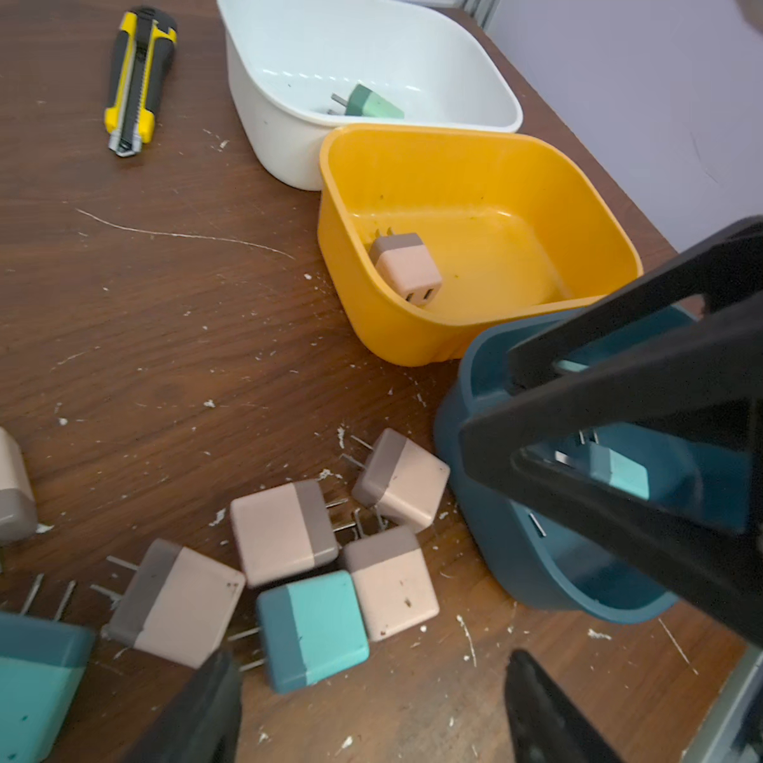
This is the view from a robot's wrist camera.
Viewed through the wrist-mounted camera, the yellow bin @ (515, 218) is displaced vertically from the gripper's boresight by 6.0 cm up.
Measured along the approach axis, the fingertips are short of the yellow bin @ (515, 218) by 38.6 cm.
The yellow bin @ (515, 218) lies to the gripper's right.
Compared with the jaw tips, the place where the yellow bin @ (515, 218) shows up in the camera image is higher.
